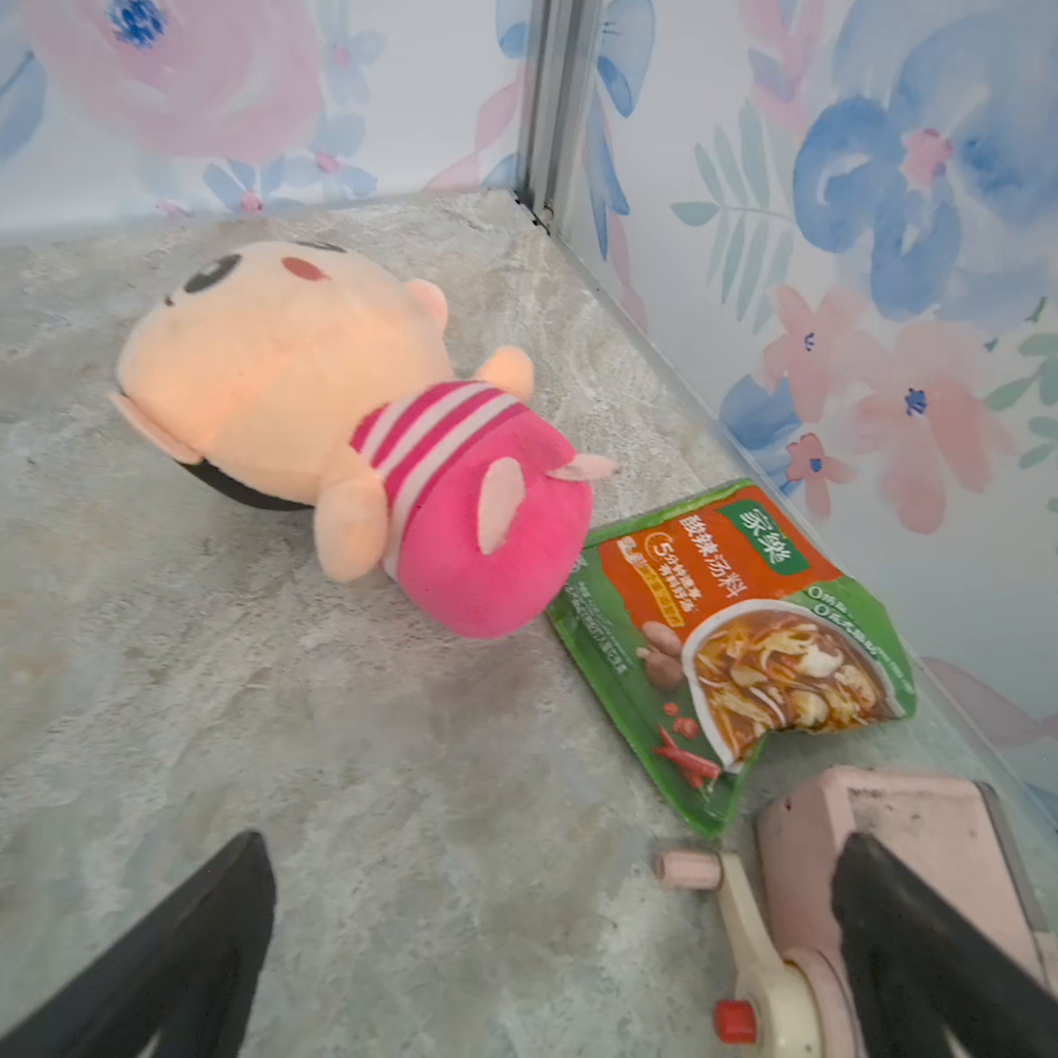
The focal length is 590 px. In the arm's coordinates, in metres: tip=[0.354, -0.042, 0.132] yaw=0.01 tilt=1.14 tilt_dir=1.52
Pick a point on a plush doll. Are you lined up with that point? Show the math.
Plush doll: pixel (338, 412)
Going straight down, the gripper lands at: (503, 955)
Error right in the picture ≈ -0.075 m
Error up in the picture ≈ 0.141 m
Picture right, in the arm's axes = (cos(yaw), sin(yaw)) = (cos(0.01), sin(0.01)) = (1.000, 0.010)
Picture up, in the arm's axes = (-sin(yaw), cos(yaw)) = (-0.010, 1.000)
Move = error right × picture right + error up × picture up = -0.075 × (1.000, 0.010) + 0.141 × (-0.010, 1.000) = (-0.076, 0.140) m
New position = tip + move = (0.354, -0.042) + (-0.076, 0.140) = (0.278, 0.098) m
Length of the move = √((-0.076)² + 0.140²) = 0.159 m
Lined up (within 0.02 m)? 0.159 ≥ 0.02, so no
